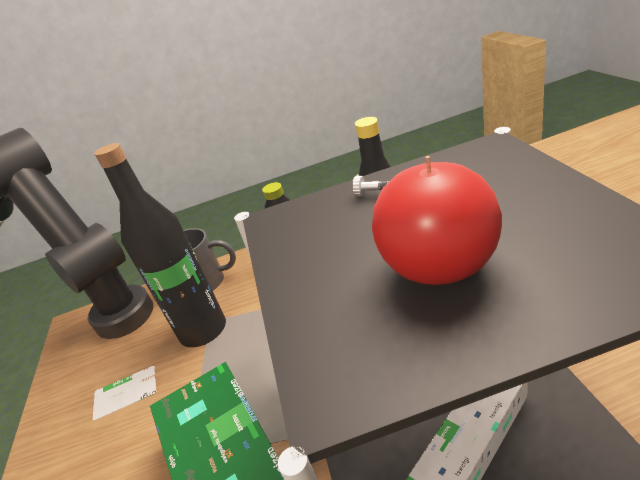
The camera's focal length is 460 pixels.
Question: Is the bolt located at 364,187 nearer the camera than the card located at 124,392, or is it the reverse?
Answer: The bolt.

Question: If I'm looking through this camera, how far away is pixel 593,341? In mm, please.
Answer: 245 mm.

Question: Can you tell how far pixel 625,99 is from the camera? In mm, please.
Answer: 2883 mm.

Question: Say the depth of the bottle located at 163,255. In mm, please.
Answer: 584 mm.

